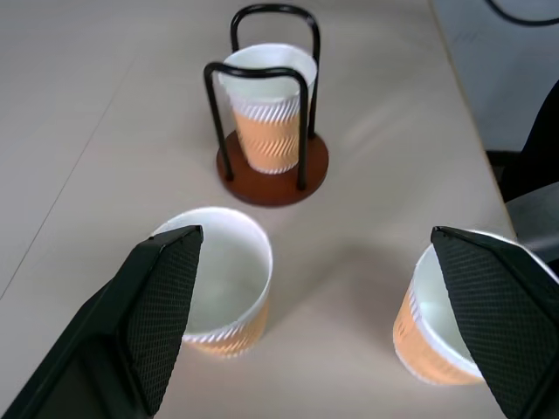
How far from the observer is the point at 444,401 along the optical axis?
0.218 m

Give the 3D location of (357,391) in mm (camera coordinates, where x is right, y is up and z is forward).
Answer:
(51, -120, 225)

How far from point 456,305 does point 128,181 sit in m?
0.310

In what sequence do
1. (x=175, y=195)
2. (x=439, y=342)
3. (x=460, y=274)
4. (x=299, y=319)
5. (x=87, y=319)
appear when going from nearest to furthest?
(x=87, y=319)
(x=460, y=274)
(x=439, y=342)
(x=299, y=319)
(x=175, y=195)

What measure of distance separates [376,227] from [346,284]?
0.189ft

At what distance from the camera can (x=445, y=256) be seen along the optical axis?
0.099 metres

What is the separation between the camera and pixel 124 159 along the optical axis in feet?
1.126

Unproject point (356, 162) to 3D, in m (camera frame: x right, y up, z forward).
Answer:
(0.073, 0.046, 0.327)

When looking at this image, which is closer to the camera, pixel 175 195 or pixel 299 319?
pixel 299 319

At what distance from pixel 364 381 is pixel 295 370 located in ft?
0.153

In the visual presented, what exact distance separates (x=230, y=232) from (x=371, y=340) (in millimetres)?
128

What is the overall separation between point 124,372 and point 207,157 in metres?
0.291

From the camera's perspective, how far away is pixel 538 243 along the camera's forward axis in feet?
1.490

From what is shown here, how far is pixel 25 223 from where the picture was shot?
0.310 m

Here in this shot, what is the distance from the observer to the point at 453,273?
0.307 ft

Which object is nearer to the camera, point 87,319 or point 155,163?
point 87,319

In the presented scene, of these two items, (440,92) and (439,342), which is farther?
(440,92)

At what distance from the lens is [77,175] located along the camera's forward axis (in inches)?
13.23

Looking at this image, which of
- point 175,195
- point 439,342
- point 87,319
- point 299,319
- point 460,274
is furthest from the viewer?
point 175,195

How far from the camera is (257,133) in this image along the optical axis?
10.42 inches

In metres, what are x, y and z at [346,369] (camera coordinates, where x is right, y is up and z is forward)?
(0.045, -0.109, 0.233)

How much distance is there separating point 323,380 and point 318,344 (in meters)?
0.023

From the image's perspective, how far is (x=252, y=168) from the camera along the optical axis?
0.318 meters
